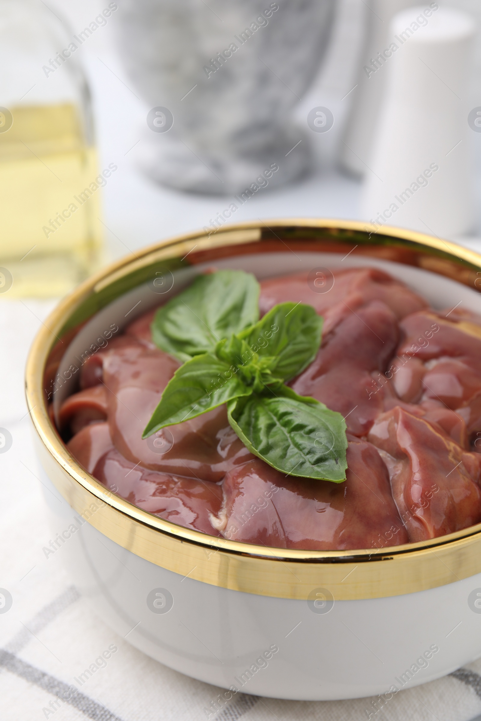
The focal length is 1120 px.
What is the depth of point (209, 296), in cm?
36.1
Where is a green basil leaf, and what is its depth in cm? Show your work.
Pixel: (292, 433)
Edges: (228, 402), (347, 463)
Apparent size = √((347 - 228)² + (463 - 402)²) = 134 px
Real size ≈ 3.5 cm
Depth = focal length × real size / apparent size = 1120 × 3.5 / 134 = 29.3 cm
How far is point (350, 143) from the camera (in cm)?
56.4
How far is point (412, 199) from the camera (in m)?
0.497
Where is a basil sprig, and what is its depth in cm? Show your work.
Pixel: (249, 373)
Edges: (179, 293), (341, 481)
Apparent size = √((341 - 179)² + (481 - 293)²) = 248 px
Real size ≈ 6.9 cm
Depth = focal length × real size / apparent size = 1120 × 6.9 / 248 = 31.2 cm
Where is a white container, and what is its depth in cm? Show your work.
Pixel: (425, 128)
Edges: (416, 228), (433, 3)
Apparent size = √((433 - 416)² + (228 - 3)²) = 226 px
Real size ≈ 9.8 cm
Depth = focal length × real size / apparent size = 1120 × 9.8 / 226 = 48.6 cm
